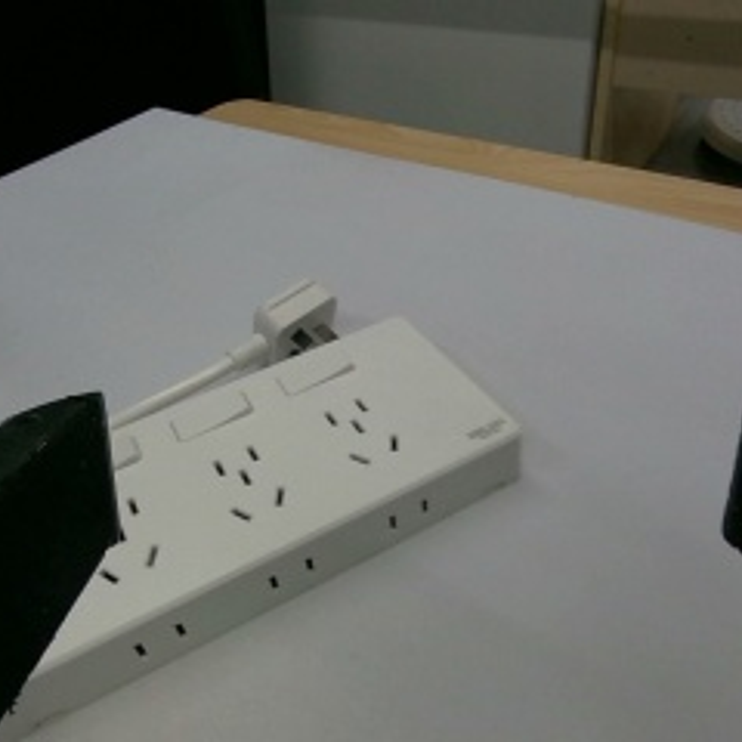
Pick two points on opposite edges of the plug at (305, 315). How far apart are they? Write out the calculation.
Actual size ≈ 3.6 cm
Opposite edges: (260, 334), (335, 304)
Size in the image = √((335 − 260)² + (334 − 304)²) = 81 px
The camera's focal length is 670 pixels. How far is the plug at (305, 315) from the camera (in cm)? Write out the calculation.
Depth = focal length × actual size / size in the image = 670 × 3.6 / 81 = 29.8 cm
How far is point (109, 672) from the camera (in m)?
0.196
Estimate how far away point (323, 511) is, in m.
0.215
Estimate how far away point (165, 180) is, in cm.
49.2
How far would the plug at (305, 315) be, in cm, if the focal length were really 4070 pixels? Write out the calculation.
Depth = focal length × actual size / size in the image = 4070 × 3.6 / 81 = 180.9 cm
